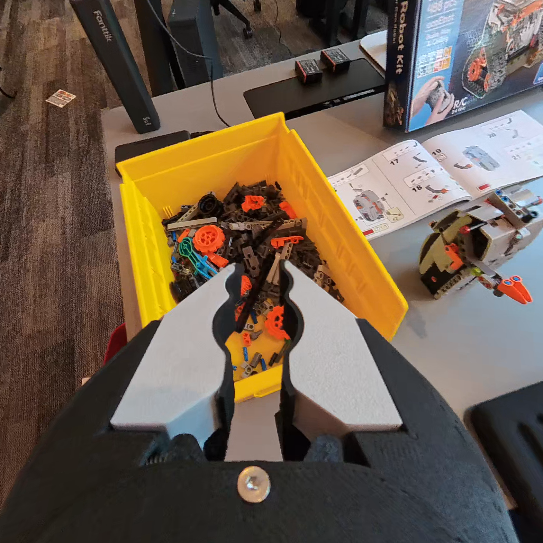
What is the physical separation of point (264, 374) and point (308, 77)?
55.4 cm

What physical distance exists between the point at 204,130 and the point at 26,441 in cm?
118.3

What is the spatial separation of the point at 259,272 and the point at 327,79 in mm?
447

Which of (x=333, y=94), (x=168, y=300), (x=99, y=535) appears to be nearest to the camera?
(x=99, y=535)

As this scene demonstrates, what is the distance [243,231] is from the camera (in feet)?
1.192

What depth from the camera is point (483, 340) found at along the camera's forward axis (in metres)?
0.313

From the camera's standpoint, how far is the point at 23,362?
1.036 meters

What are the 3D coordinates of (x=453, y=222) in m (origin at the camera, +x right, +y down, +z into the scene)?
(0.175, -0.045, 0.281)

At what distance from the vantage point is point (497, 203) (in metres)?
0.256

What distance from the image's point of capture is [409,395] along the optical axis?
6.9 centimetres

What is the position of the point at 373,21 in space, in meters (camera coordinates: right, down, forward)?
(0.685, -1.691, 2.067)

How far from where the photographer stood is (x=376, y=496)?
46mm

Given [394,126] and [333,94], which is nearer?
[394,126]

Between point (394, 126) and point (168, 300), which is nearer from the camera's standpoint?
point (168, 300)

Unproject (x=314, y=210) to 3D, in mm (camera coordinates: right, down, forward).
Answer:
(49, -70, 342)

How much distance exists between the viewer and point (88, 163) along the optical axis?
5.159 ft

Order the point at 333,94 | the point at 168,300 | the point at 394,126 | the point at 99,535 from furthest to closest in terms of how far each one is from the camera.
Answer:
the point at 333,94
the point at 394,126
the point at 168,300
the point at 99,535

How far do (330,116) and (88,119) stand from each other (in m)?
1.893

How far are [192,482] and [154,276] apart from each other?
275 mm

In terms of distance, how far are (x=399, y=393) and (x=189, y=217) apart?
38.1cm

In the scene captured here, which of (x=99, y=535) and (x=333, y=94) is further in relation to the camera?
(x=333, y=94)

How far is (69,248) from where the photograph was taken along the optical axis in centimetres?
129.3

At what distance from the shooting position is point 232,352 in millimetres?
317
